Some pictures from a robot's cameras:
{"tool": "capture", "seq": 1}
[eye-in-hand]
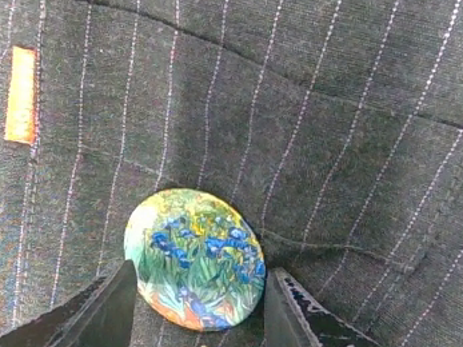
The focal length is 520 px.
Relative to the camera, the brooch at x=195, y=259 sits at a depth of 0.135 metres.
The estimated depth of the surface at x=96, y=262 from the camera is 0.151 metres.
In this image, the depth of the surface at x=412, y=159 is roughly 0.133 metres.
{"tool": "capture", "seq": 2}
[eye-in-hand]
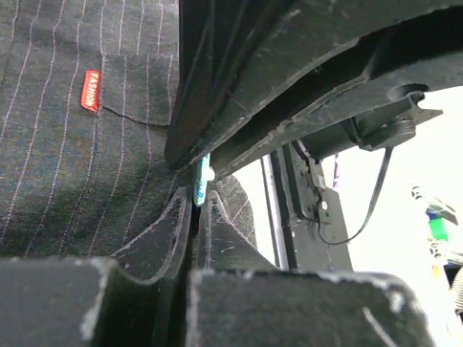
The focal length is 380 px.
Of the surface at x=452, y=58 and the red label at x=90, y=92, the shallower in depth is the surface at x=452, y=58.
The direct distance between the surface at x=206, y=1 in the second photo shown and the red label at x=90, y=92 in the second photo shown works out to 0.119 metres.
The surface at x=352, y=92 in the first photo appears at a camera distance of 0.133 metres.
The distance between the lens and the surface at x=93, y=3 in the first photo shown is 0.142 metres.
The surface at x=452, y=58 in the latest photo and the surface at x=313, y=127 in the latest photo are 0.044 metres apart.
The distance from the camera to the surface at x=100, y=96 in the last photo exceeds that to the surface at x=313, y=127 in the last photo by 0.103 metres.
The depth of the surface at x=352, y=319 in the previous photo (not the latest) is 0.139 metres.
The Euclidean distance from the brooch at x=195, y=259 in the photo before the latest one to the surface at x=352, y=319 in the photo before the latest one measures 0.046 metres.
